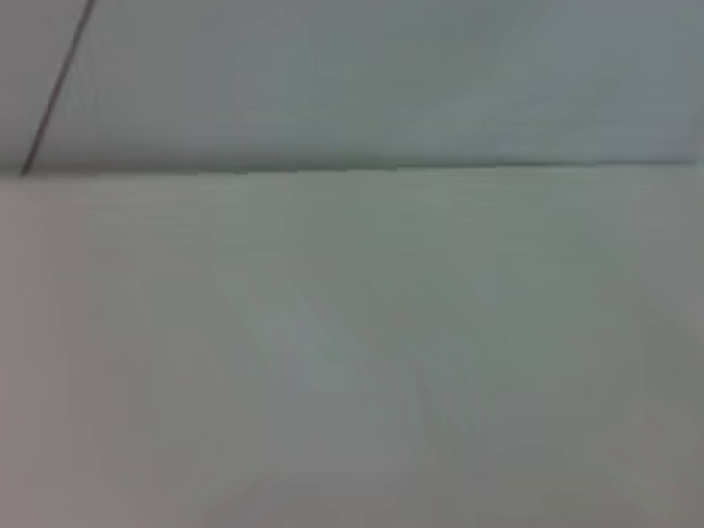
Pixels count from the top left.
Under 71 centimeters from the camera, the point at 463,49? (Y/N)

Y

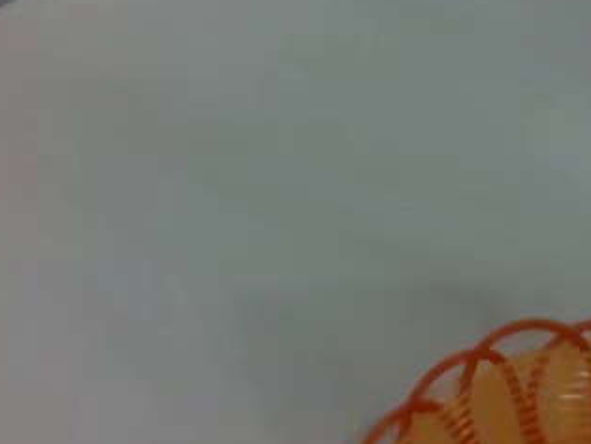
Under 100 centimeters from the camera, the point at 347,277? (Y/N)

Y

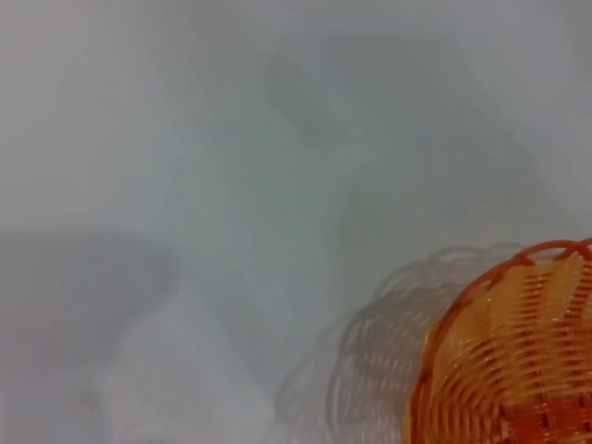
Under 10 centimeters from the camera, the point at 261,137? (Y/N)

N

